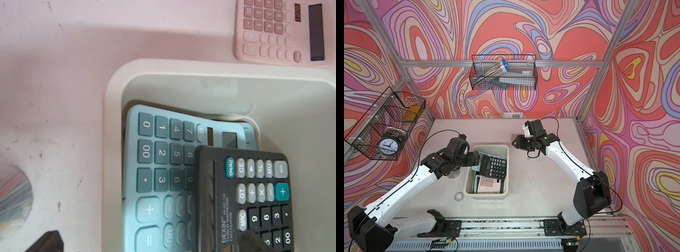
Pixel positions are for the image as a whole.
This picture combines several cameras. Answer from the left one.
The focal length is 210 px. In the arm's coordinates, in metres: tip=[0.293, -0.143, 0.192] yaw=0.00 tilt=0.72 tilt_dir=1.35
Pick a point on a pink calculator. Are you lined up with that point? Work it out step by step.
Pink calculator: pixel (281, 29)
Where the gripper would land if lowered straight down: (131, 218)
Error right in the picture ≈ 0.250 m
Error up in the picture ≈ 0.247 m
Picture right, in the arm's axes = (cos(yaw), sin(yaw)) = (cos(0.00), sin(0.00)) = (1.000, 0.000)
Picture up, in the arm's axes = (-sin(yaw), cos(yaw)) = (0.000, 1.000)
Move = error right * picture right + error up * picture up = 0.250 * (1.000, 0.000) + 0.247 * (0.000, 1.000) = (0.250, 0.247) m
Goal = tip + move = (0.293, -0.143) + (0.250, 0.247) = (0.543, 0.104) m
Distance to move = sqrt(0.250^2 + 0.247^2) = 0.351 m
Lined up (within 0.02 m)? 0.351 >= 0.02, so no
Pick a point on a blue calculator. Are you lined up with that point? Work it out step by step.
Blue calculator: pixel (158, 182)
Where the gripper would land if lowered straight down: (131, 218)
Error right in the picture ≈ 0.023 m
Error up in the picture ≈ 0.025 m
Picture right, in the arm's axes = (cos(yaw), sin(yaw)) = (cos(0.00), sin(0.00)) = (1.000, 0.000)
Picture up, in the arm's axes = (-sin(yaw), cos(yaw)) = (0.000, 1.000)
Move = error right * picture right + error up * picture up = 0.023 * (1.000, 0.000) + 0.025 * (0.000, 1.000) = (0.023, 0.025) m
Goal = tip + move = (0.293, -0.143) + (0.023, 0.025) = (0.316, -0.118) m
Distance to move = sqrt(0.023^2 + 0.025^2) = 0.034 m
Lined up (within 0.02 m)? 0.034 >= 0.02, so no
